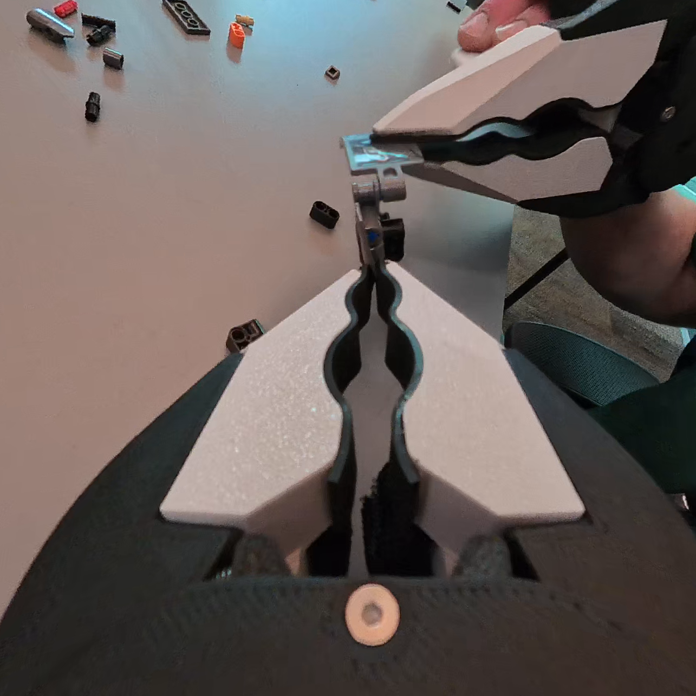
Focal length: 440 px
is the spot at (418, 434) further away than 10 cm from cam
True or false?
false
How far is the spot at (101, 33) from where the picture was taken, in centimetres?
~23.1 cm
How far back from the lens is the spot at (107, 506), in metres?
~0.069 m
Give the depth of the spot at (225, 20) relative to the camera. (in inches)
~11.4 in
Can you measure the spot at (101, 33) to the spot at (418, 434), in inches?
~11.0 in
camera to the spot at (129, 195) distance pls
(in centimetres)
~19.7 cm
